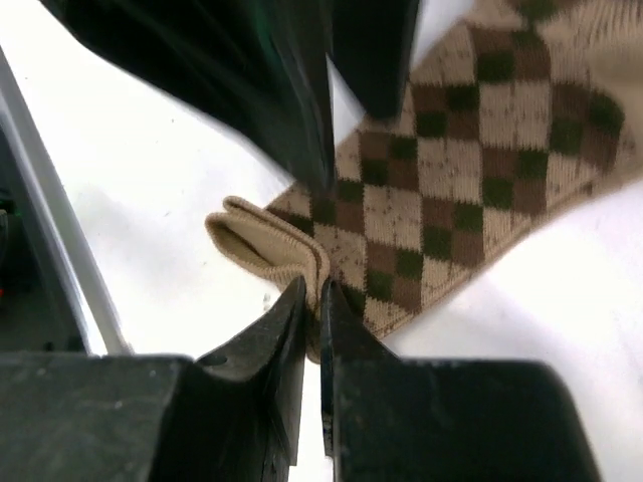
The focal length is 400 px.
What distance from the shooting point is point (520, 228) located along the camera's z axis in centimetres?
14.6

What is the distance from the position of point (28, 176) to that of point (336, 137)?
217 mm

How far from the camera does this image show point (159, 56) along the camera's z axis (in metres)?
0.096

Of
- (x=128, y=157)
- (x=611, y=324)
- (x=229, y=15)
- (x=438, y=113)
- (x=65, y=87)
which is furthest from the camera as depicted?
(x=65, y=87)

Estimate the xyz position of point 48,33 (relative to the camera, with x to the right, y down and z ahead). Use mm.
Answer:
(-193, -141, 269)

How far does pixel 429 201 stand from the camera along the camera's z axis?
15.7 centimetres

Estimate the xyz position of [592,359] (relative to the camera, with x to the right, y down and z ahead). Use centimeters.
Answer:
(9.2, 4.2, 13.7)

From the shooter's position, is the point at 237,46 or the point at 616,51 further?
the point at 616,51

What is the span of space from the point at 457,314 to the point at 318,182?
3.20 inches

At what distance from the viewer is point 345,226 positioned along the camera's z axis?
16.8cm

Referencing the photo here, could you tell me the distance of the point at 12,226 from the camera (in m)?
0.241

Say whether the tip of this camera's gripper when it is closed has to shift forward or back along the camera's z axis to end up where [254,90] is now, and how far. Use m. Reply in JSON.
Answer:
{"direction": "back", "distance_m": 0.057}

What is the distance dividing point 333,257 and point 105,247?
0.144 meters

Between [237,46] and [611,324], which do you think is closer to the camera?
[237,46]

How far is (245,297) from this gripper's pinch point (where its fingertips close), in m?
0.054

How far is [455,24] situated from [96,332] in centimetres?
23.9

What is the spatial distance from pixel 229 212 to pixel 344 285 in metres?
0.055

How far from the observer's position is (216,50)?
0.086 metres

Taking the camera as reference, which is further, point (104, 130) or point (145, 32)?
point (104, 130)

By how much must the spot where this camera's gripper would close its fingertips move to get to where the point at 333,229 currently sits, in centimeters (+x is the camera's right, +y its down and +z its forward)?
(0.7, -2.3, 2.0)

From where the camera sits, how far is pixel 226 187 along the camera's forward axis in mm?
200

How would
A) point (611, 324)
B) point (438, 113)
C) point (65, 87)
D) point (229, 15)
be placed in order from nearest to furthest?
point (229, 15)
point (611, 324)
point (438, 113)
point (65, 87)

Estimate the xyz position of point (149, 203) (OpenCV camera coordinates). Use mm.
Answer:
(-100, -20, 218)

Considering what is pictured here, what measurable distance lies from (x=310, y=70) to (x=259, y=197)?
11.8 centimetres

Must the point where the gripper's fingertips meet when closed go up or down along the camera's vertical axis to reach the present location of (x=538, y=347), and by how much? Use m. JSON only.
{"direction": "down", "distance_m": 0.021}

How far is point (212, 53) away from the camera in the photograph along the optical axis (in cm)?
8.6

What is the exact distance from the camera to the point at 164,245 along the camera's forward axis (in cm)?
21.1
